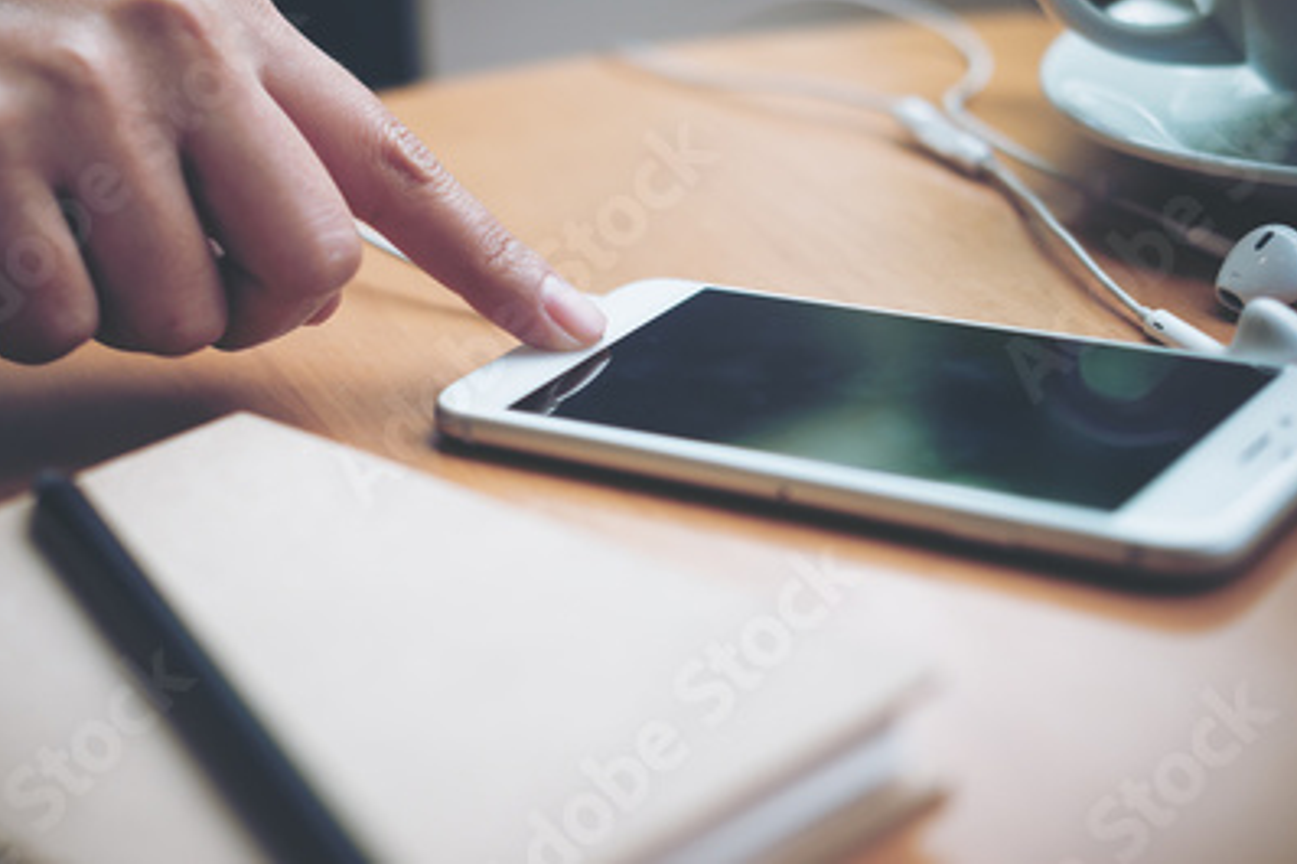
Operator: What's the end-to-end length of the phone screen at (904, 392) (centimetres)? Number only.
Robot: 12
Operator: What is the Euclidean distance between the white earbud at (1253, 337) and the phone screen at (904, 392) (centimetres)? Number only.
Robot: 6
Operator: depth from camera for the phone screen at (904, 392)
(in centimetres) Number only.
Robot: 33
